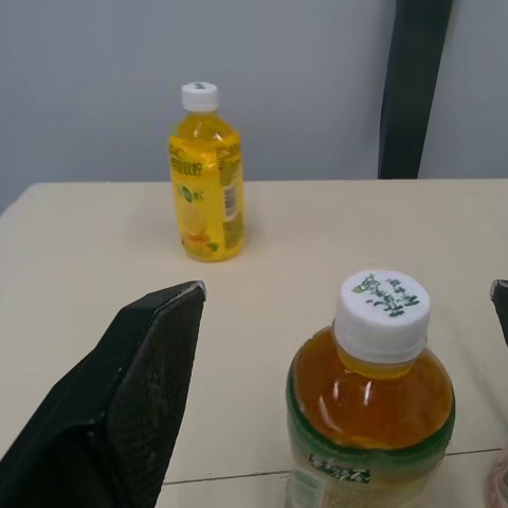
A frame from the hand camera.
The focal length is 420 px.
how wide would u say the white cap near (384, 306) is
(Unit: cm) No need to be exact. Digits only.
3
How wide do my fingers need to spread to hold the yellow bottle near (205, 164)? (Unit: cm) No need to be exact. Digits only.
6
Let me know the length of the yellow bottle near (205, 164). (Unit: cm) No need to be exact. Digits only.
16
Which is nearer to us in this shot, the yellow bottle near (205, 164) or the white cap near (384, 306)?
white cap
